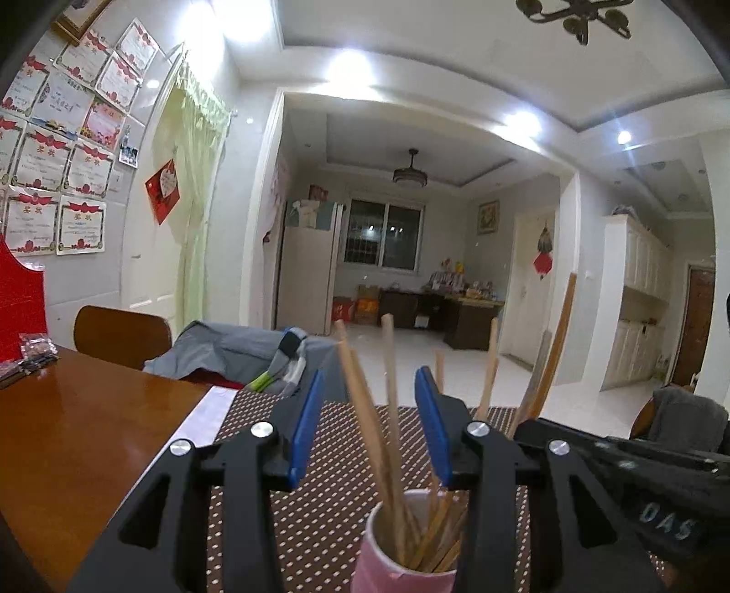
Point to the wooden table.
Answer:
[69,434]

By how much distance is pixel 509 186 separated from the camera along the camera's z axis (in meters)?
3.511

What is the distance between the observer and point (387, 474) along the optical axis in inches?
6.02

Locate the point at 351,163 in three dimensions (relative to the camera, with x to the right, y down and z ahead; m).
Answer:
(-0.250, -2.217, 4.000)

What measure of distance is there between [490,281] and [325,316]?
8.046 ft

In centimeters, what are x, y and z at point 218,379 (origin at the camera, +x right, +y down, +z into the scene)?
(-33.1, 16.7, 55.0)

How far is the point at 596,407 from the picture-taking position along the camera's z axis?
186.2 cm

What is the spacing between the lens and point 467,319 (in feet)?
11.570

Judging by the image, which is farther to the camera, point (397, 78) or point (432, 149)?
point (432, 149)

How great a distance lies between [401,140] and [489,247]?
2.086 meters

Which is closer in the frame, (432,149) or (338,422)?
(338,422)

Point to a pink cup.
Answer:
[392,581]

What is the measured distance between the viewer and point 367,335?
152.28 inches

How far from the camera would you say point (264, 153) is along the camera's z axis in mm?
1828

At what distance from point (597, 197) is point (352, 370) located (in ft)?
11.820

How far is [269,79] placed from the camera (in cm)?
168.6

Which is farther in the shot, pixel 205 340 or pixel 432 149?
pixel 432 149

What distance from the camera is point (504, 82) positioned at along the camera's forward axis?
4.912 ft

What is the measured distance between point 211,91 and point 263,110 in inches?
23.45
